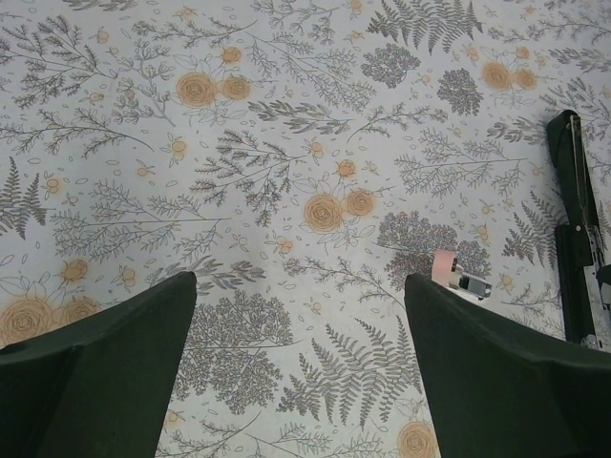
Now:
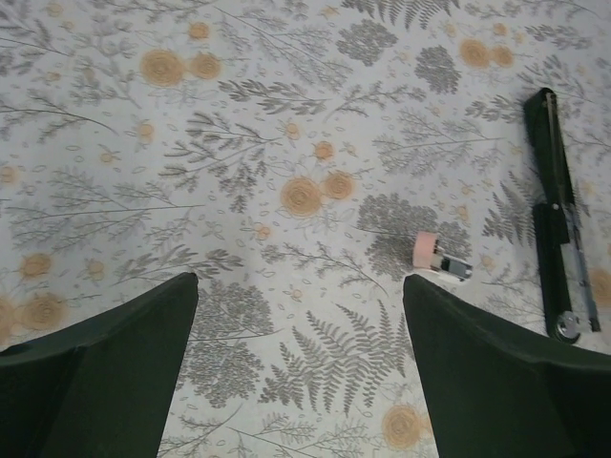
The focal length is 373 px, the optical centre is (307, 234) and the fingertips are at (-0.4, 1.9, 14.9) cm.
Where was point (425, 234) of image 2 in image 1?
[443, 252]
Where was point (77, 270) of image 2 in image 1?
[112, 276]
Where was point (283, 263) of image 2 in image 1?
[304, 276]
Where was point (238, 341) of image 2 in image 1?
[258, 350]
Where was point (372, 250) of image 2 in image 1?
[392, 266]
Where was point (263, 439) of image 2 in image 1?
[280, 447]
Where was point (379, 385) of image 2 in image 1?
[395, 400]
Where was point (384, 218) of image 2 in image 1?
[404, 236]
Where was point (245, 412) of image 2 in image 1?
[263, 420]
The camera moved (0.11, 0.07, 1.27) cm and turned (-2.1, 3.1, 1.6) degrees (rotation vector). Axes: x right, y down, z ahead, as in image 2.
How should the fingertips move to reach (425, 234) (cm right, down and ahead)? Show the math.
Same point in image 1: (443, 252)
Lens distortion: small
Corrected for the turn = (443, 252) rotated by (2.1, -3.1, -1.6) degrees = (421, 235)
Parallax in x = 421 - 425 = -4 px, too small to triangulate
Depth by eye: about 31.4 cm
Right of the camera = (x - centre x) * depth / focal length = (425 - 307) * 31.4 / 373 = 9.9 cm
Down from the camera = (y - centre y) * depth / focal length = (234 - 234) * 31.4 / 373 = 0.0 cm
Offset = (right, down, depth) - fingertips = (9.9, 0.0, 31.4) - (-0.4, 1.9, 14.9) = (10.3, -1.9, 16.5) cm
Is that point where the fingertips would close? no
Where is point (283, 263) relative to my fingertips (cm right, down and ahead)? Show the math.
Same point in image 1: (304, 276)
Lens distortion: small
Corrected for the turn = (304, 276) rotated by (2.1, -3.1, -1.6) degrees = (285, 263)
Parallax in x = 285 - 283 = 2 px, too small to triangulate
Depth by eye: about 34.9 cm
Right of the camera = (x - centre x) * depth / focal length = (283 - 307) * 34.9 / 373 = -2.2 cm
Down from the camera = (y - centre y) * depth / focal length = (263 - 234) * 34.9 / 373 = 2.7 cm
Offset = (right, down, depth) - fingertips = (-2.2, 2.7, 34.9) - (-0.4, 1.9, 14.9) = (-1.8, 0.8, 20.0) cm
Is that point where the fingertips would close? no
